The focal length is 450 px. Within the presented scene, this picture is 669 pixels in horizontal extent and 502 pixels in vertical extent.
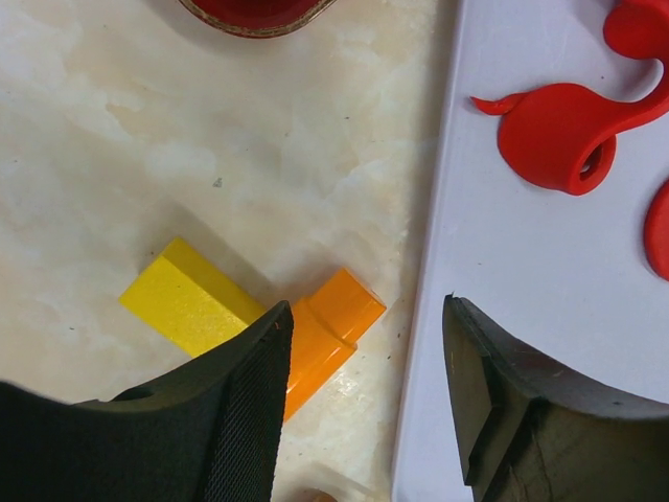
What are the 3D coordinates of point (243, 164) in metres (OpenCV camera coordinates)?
(-0.035, -0.034, 0.180)

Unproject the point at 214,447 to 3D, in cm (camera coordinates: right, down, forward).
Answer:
(-2.0, 3.2, 7.6)

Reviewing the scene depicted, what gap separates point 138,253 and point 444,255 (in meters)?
0.127

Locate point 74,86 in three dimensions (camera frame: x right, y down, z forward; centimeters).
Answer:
(-9.2, -5.8, 16.8)

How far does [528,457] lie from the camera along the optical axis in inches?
3.02

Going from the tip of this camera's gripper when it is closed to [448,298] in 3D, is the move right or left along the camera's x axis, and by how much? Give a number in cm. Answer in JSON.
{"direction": "right", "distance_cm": 2.6}

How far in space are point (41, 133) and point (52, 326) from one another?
0.077 m

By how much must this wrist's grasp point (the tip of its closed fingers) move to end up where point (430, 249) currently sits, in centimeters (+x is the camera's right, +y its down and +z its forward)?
(2.8, -2.0, 4.5)

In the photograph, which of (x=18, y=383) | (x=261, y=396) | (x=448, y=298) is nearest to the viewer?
(x=261, y=396)

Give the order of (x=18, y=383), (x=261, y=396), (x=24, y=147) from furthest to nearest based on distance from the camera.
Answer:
1. (x=18, y=383)
2. (x=24, y=147)
3. (x=261, y=396)

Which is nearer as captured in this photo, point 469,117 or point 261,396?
point 261,396

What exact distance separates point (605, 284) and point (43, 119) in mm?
246

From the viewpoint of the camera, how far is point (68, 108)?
17.0 centimetres

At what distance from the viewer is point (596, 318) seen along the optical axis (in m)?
0.212

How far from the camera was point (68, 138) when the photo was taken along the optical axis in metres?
0.173

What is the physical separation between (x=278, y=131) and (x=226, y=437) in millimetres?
124

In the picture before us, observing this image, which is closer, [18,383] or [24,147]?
[24,147]

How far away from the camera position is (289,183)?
18.3 centimetres

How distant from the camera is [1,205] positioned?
17.8 cm

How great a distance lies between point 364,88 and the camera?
17.5 cm

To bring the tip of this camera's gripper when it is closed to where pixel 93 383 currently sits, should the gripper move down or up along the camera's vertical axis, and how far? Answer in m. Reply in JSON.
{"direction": "down", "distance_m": 0.037}

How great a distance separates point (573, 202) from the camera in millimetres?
193

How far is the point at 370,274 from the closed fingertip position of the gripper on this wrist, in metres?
0.050

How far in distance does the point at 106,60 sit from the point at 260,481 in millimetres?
149

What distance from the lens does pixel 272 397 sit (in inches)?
4.59

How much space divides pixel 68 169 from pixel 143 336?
2.83 inches
